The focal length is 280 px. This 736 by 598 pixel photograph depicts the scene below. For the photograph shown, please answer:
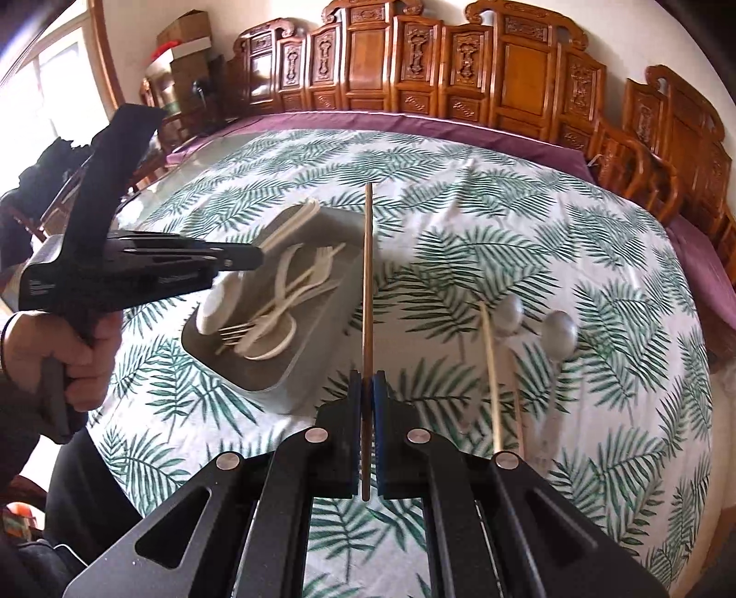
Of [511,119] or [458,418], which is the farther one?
[511,119]

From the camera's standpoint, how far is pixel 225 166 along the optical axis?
574 mm

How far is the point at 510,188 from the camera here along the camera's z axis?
1.328 feet

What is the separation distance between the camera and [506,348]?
0.242 m

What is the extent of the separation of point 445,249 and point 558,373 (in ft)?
0.621

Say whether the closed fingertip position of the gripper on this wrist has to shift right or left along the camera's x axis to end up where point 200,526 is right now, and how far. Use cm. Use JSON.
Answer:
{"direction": "left", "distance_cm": 3.8}

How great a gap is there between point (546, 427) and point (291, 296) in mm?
270

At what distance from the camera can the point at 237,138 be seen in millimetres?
723

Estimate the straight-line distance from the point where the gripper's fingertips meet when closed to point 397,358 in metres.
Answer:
0.121

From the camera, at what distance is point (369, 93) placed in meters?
1.048

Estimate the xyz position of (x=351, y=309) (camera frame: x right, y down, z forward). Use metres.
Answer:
(-0.014, -0.001, 0.269)

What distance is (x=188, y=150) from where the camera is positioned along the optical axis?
109.5 cm

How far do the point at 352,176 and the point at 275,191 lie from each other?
0.137 m

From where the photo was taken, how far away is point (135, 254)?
99mm

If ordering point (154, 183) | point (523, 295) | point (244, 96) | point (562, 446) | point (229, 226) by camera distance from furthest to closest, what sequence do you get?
1. point (244, 96)
2. point (154, 183)
3. point (229, 226)
4. point (523, 295)
5. point (562, 446)

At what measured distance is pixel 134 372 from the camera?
253mm

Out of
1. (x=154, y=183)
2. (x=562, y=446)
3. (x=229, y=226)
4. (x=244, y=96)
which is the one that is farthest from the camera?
(x=244, y=96)

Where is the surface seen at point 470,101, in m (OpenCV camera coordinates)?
(0.433, -0.870, 0.883)

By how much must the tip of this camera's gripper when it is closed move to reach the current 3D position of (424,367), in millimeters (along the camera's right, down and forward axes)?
(50, 13, 111)

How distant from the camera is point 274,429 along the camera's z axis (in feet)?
0.708

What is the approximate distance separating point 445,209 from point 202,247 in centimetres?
31.2

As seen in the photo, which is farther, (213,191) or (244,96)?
(244,96)

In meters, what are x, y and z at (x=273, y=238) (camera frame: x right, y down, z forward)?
(-0.097, -0.075, 0.277)

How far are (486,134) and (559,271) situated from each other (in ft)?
2.783

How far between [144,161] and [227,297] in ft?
5.973

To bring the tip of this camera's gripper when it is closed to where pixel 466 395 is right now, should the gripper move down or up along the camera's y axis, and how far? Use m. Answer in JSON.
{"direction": "down", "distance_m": 0.035}

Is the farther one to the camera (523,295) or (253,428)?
(523,295)
